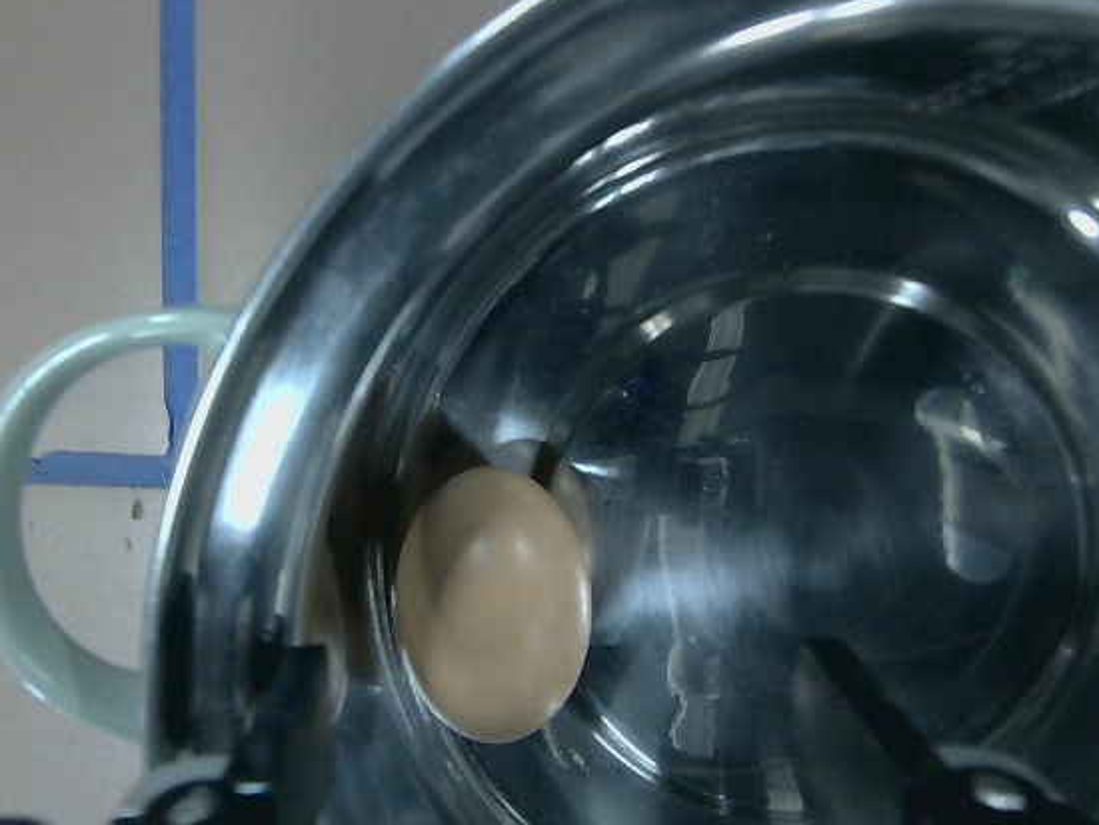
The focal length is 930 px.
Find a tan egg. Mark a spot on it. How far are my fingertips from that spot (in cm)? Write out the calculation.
Where the fingertips would meet: pixel (556, 681), depth ~ 16.0 cm
Tan egg: pixel (490, 576), depth ~ 18.8 cm
Ahead = object depth - fingertip depth = 18.8 - 16.0 = 2.8 cm
Right of the fingertips ~ -1.1 cm
Down from the fingertips ~ -1.1 cm
Distance = sqrt(ahead**2 + right**2 + down**2) = sqrt(2.8**2 + (-1.1)**2 + (-1.1)**2) = 3.2 cm
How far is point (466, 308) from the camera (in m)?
0.186
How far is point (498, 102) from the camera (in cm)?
12.7
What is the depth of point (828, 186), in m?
0.204
